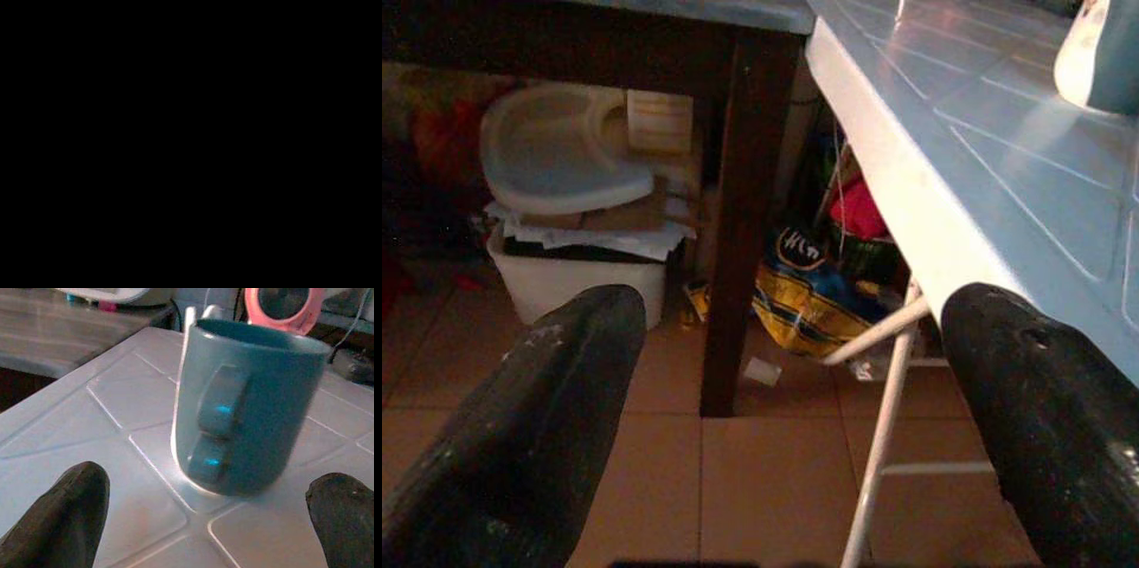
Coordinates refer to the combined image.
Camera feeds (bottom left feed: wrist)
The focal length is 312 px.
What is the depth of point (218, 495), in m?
0.186
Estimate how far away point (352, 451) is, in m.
0.277
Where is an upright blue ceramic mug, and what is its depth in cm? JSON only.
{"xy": [247, 410], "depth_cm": 15.4}
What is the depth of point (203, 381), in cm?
15.9
